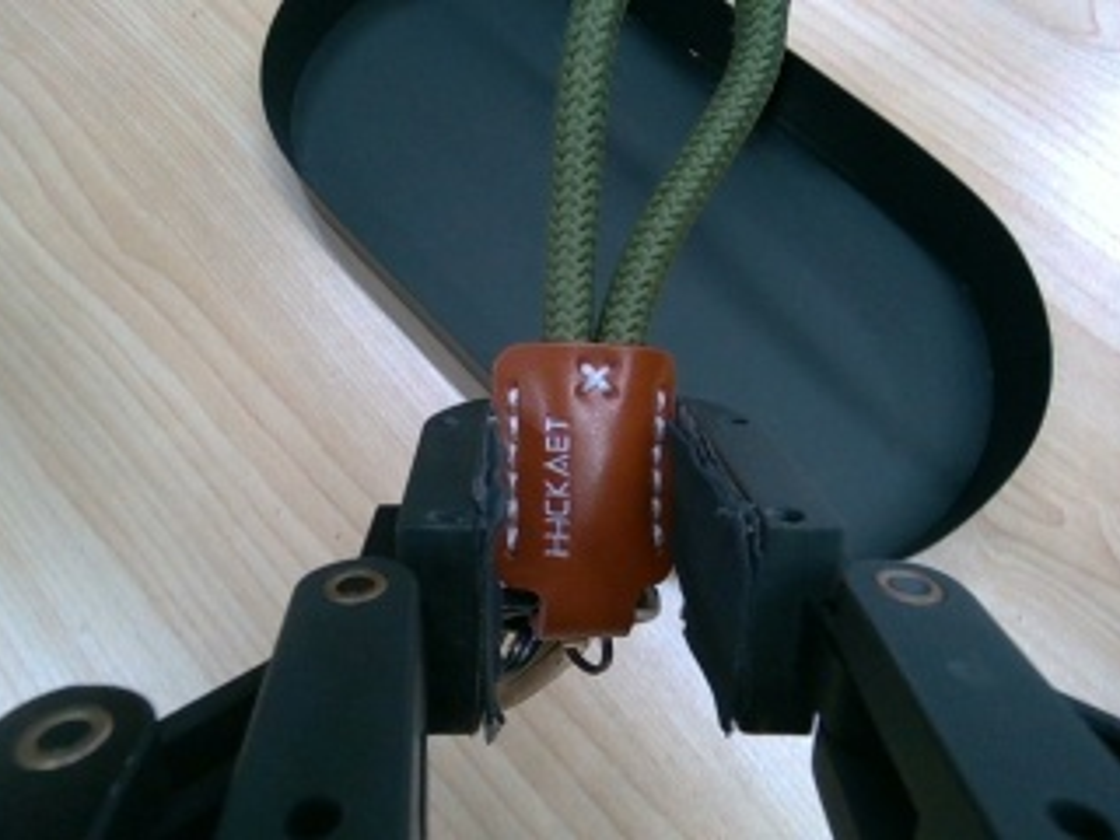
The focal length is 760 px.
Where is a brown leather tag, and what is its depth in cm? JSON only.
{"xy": [579, 393], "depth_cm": 9.6}
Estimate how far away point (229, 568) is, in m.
0.247
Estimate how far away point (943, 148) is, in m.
0.279
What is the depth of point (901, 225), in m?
0.266
